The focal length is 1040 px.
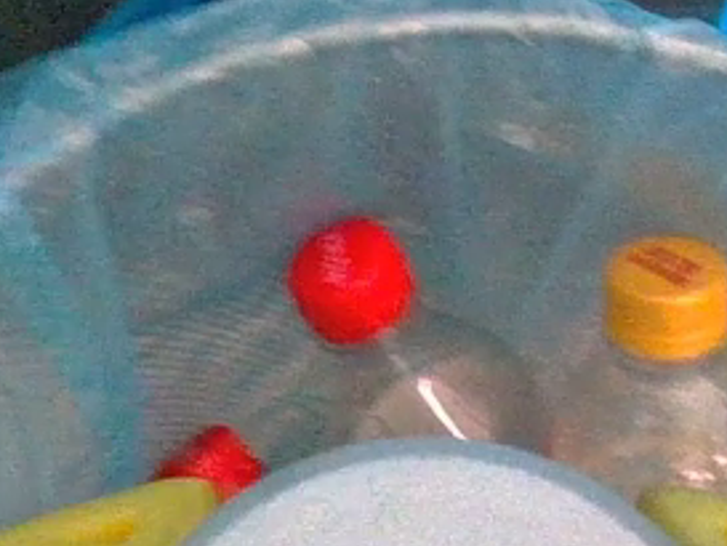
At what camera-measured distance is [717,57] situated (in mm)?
221

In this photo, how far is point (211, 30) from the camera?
0.695 feet

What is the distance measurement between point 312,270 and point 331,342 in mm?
21

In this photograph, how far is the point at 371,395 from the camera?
29.3cm

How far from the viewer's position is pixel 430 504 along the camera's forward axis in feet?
0.21

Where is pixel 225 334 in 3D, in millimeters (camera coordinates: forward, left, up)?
(280, 36, -16)

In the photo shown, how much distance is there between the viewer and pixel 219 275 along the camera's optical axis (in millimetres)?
260

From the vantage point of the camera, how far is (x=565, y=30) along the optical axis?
0.733 ft

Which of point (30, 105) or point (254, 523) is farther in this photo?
point (30, 105)

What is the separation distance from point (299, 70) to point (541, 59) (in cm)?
5.4

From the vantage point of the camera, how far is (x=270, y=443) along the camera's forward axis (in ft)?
1.08

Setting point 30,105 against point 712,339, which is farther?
point 712,339

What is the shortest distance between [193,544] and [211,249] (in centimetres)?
18.9

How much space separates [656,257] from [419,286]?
69 mm

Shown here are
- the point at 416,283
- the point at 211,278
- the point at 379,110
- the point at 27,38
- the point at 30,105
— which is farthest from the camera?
the point at 27,38

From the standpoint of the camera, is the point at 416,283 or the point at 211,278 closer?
the point at 211,278

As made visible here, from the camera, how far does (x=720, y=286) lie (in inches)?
9.54

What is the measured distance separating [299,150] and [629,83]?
77 mm

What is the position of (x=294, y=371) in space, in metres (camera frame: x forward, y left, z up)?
(0.311, 0.020, -0.028)

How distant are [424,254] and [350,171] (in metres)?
0.04

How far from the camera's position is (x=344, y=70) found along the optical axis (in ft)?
0.74

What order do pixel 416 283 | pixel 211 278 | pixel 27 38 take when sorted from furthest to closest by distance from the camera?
pixel 27 38
pixel 416 283
pixel 211 278

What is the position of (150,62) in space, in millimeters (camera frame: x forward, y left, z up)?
(208, 43, 43)
